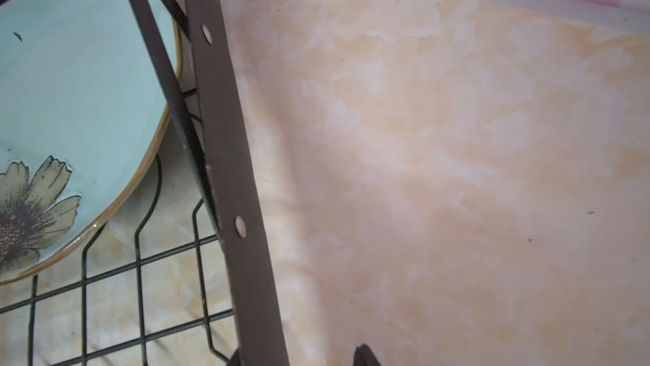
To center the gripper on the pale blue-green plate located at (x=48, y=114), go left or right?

left

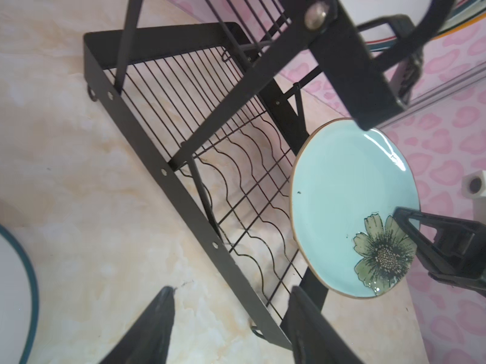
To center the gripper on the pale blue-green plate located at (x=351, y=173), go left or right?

right

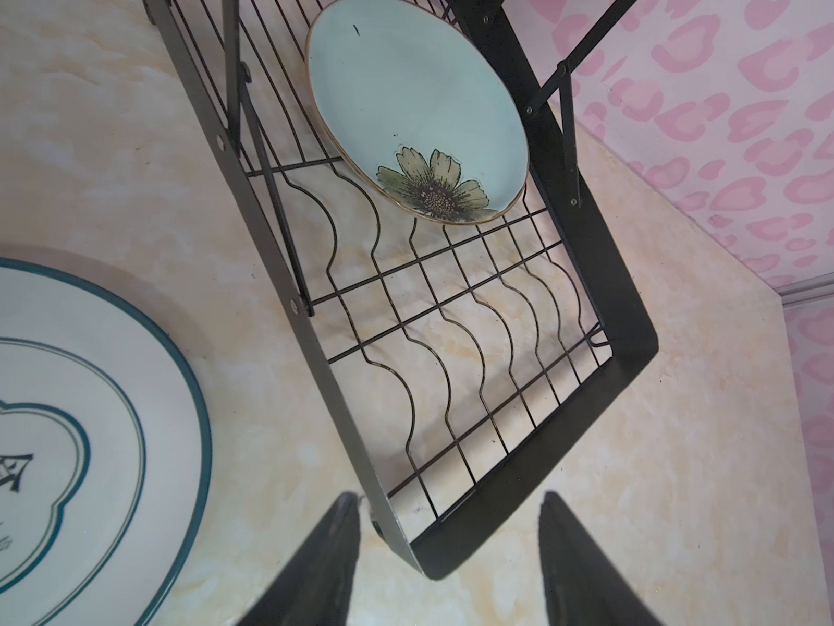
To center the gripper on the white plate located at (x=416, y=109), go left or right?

left

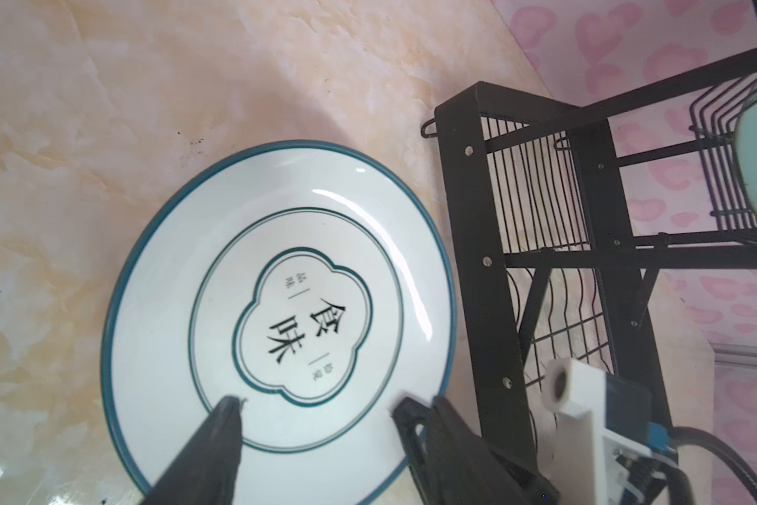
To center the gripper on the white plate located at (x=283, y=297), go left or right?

left

